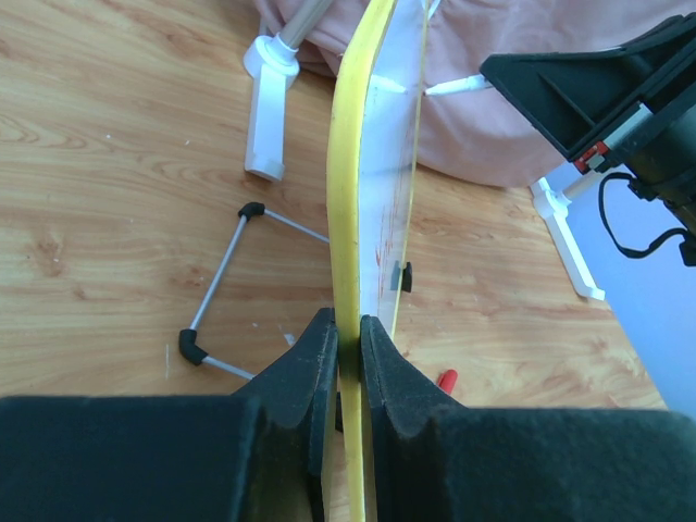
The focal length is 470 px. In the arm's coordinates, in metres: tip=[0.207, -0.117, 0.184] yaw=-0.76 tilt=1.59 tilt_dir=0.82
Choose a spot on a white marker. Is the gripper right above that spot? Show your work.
White marker: pixel (469, 84)
Going straight down, the gripper lands at: (174, 469)
Error right in the image ≈ 0.080 m
Error up in the image ≈ 0.209 m
Image right, in the arm's axes = (cos(yaw), sin(yaw)) = (cos(-0.76), sin(-0.76)) = (0.725, -0.689)
Image up, in the arm's axes = (-sin(yaw), cos(yaw)) = (0.689, 0.725)
Move = error right × image right + error up × image up = 0.080 × (0.725, -0.689) + 0.209 × (0.689, 0.725) = (0.202, 0.096) m
New position = tip + move = (0.207, -0.117) + (0.202, 0.096) = (0.409, -0.021) m
Length of the move = √(0.202² + 0.096²) = 0.224 m
Lined up (within 0.02 m)? 0.224 ≥ 0.02, so no
